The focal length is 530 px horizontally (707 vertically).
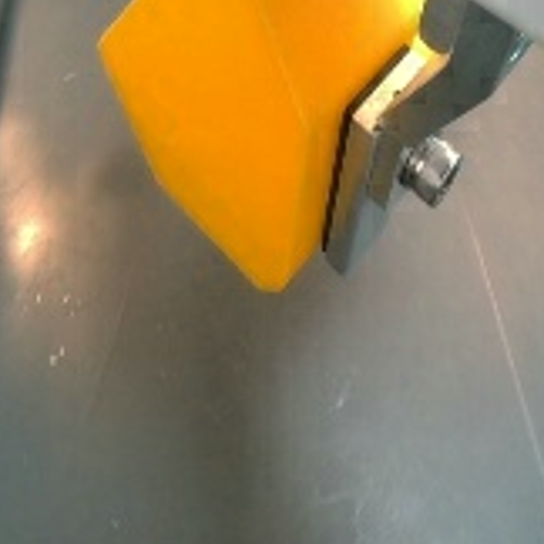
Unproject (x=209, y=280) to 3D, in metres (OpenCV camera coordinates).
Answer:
(-0.029, 0.003, 0.242)

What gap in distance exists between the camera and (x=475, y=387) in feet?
0.76

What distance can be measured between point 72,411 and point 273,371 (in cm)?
8.5

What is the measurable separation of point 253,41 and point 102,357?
0.492 feet

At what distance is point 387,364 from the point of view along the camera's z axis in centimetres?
23.2

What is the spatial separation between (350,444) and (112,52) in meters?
0.15

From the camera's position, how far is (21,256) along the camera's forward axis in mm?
241

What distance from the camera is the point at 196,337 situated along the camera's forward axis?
23.0 cm

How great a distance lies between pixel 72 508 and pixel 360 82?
161 millimetres

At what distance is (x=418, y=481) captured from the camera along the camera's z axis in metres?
0.21

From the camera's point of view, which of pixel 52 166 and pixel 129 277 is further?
pixel 52 166

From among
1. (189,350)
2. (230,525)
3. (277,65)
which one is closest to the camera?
(277,65)

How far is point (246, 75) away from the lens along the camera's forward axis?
0.11m

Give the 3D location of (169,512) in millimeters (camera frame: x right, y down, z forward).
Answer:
(-39, 69, 201)

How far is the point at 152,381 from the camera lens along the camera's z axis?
22.1 centimetres

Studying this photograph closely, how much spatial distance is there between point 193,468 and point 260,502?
0.092 ft

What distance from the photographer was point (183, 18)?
0.378 feet

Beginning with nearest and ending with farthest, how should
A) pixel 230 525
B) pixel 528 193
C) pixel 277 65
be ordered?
pixel 277 65, pixel 230 525, pixel 528 193

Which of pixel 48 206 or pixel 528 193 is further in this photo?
pixel 528 193

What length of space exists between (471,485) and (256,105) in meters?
0.16

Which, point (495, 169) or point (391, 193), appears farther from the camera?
point (495, 169)

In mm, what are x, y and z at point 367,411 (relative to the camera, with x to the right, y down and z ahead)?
(39, 43, 223)

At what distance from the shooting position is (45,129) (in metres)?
0.27
